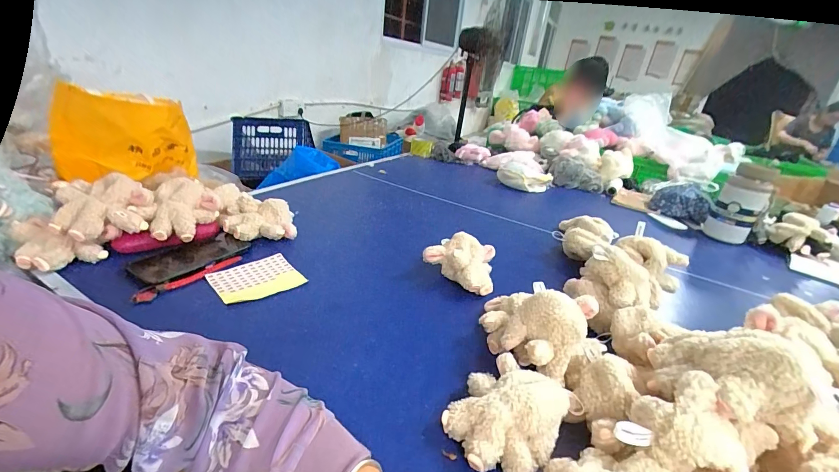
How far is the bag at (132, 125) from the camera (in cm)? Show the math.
Edge pixels: (48, 133), (191, 133)
Physical size ≈ 28.4 cm
Apparent size = 191 - 48 = 143 px
Focal length ≈ 360 px
Distance from the camera = focal length × physical size / apparent size = 360 × 28.4 / 143 = 71.5 cm
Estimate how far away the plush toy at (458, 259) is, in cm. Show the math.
Edge pixels: (422, 251), (493, 287)
Physical size ≈ 13.9 cm
Apparent size = √((493 - 422)² + (287 - 251)²) = 80 px
Distance from the camera = focal length × physical size / apparent size = 360 × 13.9 / 80 = 62.5 cm
